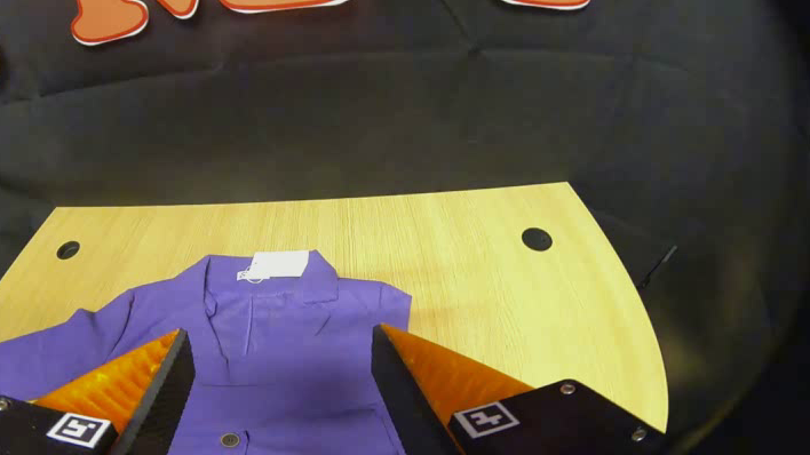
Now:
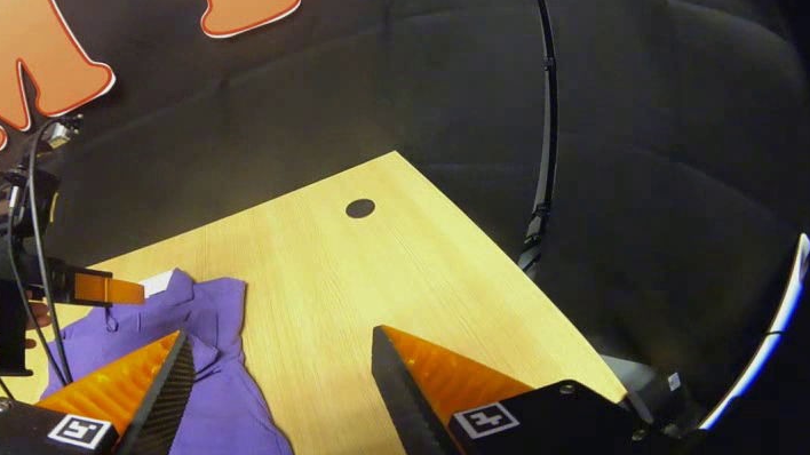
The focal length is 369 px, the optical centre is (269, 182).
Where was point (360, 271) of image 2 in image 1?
[536, 316]
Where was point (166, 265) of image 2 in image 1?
[293, 238]
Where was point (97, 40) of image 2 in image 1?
out of view
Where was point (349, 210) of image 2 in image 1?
[525, 238]
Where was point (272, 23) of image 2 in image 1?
[557, 10]
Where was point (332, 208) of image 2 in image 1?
[506, 229]
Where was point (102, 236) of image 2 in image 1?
[222, 175]
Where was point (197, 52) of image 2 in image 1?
[466, 3]
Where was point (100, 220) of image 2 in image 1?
[231, 156]
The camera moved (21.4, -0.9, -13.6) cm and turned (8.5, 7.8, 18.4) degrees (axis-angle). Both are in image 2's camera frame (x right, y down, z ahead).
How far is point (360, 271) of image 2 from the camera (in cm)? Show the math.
Same point in image 1: (536, 316)
Lens distortion: too large to triangulate
Estimated depth ≈ 51.0 cm
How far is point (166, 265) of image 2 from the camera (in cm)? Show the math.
Same point in image 1: (293, 238)
Lens distortion: too large to triangulate
Estimated depth ≈ 70.8 cm
